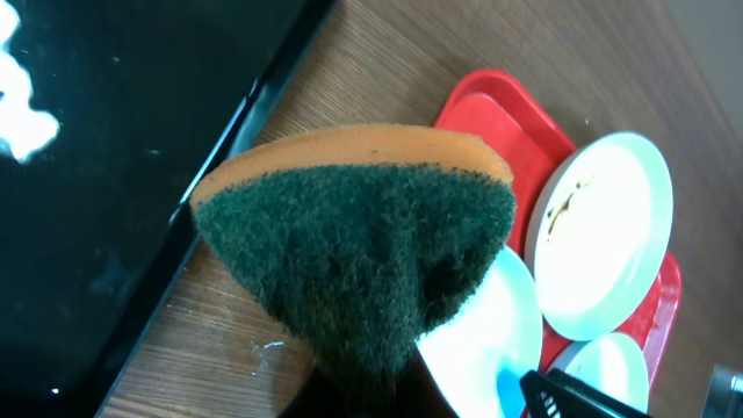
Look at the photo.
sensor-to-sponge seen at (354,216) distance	62 millimeters.
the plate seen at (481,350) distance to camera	296 millimeters.
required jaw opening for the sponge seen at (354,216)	48 millimeters.
